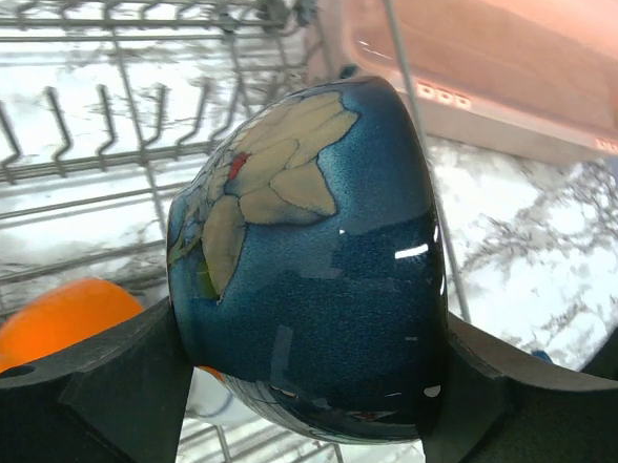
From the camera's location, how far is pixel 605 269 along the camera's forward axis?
592mm

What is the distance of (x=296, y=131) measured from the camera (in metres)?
0.11

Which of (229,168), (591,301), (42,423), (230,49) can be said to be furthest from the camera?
(591,301)

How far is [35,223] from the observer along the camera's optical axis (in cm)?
30.6

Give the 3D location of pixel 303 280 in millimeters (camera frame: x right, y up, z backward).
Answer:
(-1, -11, -95)

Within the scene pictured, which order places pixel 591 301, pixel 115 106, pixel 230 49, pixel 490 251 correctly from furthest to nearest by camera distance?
pixel 591 301
pixel 490 251
pixel 230 49
pixel 115 106

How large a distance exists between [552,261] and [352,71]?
40.9 centimetres

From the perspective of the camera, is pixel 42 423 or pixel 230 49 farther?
pixel 230 49

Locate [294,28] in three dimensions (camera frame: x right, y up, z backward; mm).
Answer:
(-14, 204, -419)

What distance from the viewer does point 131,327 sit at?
10.4cm

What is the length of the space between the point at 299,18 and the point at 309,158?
12.04 inches

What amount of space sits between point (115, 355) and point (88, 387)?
11 mm

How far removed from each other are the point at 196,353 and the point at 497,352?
7.7cm

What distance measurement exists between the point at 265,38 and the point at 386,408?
39.2 centimetres

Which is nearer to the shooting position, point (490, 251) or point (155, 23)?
point (155, 23)

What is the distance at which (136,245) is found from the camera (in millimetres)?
332

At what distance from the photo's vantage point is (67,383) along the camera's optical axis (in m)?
0.07

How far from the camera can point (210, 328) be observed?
0.351 feet

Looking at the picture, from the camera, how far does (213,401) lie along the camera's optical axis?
0.22m

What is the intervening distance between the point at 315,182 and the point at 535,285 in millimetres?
524

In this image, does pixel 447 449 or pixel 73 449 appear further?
pixel 447 449

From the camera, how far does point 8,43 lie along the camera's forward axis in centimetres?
31.7

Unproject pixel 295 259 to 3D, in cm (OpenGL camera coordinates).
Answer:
(-0.3, -0.7, -9.5)
